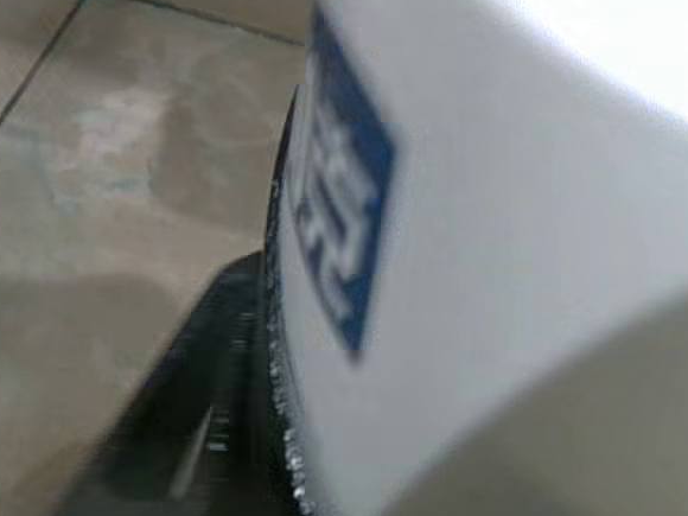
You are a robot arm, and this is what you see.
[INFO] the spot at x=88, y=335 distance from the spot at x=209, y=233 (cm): 7.6
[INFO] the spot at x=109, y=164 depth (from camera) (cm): 35.9
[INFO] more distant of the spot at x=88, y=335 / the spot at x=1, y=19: spot at x=1, y=19
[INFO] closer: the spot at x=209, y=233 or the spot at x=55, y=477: spot at x=55, y=477
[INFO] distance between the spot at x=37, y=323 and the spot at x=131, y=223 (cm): 6.6
